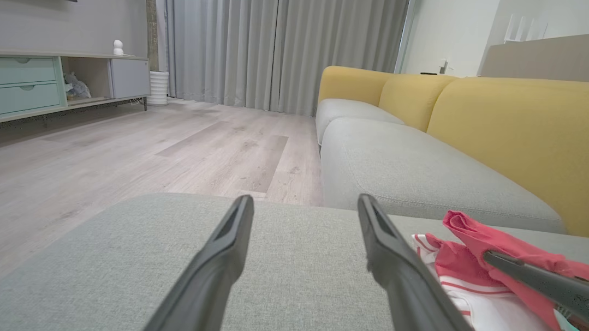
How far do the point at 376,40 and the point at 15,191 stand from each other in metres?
3.568

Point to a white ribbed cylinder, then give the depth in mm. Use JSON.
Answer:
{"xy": [159, 88], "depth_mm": 2948}

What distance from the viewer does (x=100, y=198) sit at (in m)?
1.069

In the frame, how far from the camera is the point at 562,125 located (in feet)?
2.357

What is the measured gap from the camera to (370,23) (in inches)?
130.26

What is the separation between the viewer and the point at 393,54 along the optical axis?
3401 millimetres

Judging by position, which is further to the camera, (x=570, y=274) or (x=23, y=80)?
(x=23, y=80)

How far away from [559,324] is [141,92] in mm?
2981

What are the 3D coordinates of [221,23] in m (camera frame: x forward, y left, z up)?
(3.405, 0.897, 1.762)

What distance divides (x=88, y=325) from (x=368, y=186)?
56.7 cm

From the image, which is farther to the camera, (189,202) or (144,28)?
(144,28)

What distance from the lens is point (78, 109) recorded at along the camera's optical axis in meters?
2.406

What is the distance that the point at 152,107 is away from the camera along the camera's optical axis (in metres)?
2.924

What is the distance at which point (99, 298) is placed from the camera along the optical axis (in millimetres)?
224

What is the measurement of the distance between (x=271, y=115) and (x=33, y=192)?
2514 millimetres

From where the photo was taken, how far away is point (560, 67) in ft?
3.552

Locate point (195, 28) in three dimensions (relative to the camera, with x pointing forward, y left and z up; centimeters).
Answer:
(343.7, 123.3, 171.1)

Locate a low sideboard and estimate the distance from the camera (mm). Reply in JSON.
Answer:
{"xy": [91, 77], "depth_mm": 2168}
